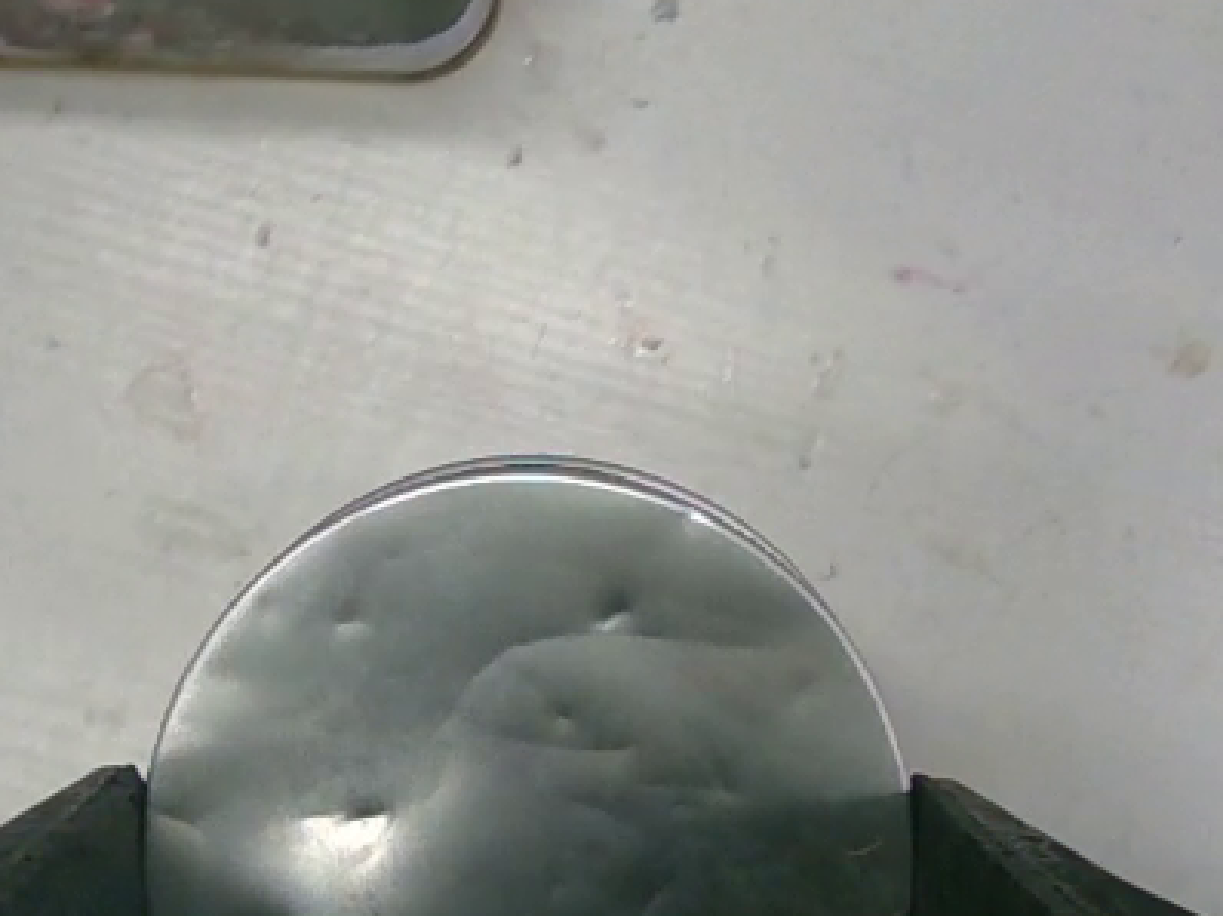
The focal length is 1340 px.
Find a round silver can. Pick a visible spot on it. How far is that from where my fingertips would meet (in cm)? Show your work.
Where the fingertips would meet: at (522, 804), depth ≈ 14.9 cm
Round silver can: at (526, 849), depth ≈ 13.6 cm
Forward = object depth - fingertip depth = 13.6 - 14.9 = -1.3 cm
Right of the fingertips ≈ 0.1 cm
Down from the fingertips ≈ 0.3 cm
Distance = sqrt(forward^2 + right^2 + down^2) = sqrt((-1.3)^2 + 0.1^2 + 0.3^2) = 1.3 cm
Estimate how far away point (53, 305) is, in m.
0.20
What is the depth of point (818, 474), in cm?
20.1
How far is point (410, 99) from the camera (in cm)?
19.9
